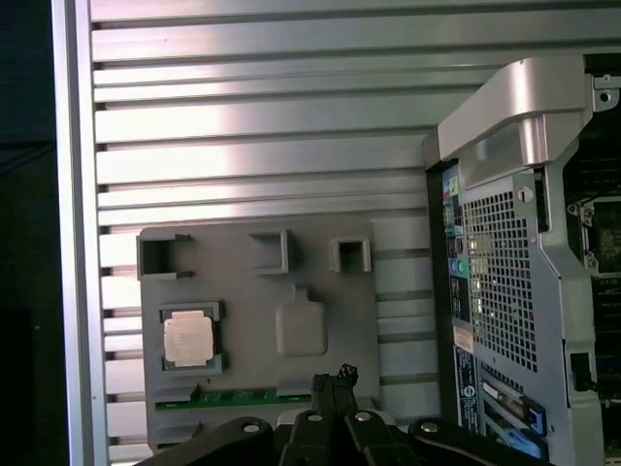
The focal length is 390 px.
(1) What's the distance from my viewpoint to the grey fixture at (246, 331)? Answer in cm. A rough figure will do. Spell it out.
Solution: thirty-six centimetres
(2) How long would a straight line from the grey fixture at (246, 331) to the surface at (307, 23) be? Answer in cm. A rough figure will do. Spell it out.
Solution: thirty centimetres
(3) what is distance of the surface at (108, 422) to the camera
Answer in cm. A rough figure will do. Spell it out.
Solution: thirty-six centimetres
